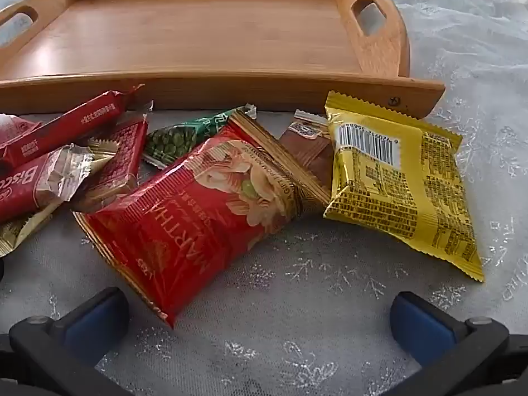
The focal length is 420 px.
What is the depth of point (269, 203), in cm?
15.2
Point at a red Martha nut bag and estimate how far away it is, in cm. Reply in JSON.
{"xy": [202, 209], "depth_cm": 14.3}
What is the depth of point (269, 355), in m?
0.133
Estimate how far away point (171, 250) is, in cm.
13.7
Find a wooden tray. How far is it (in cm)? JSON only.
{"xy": [174, 89], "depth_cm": 23.6}
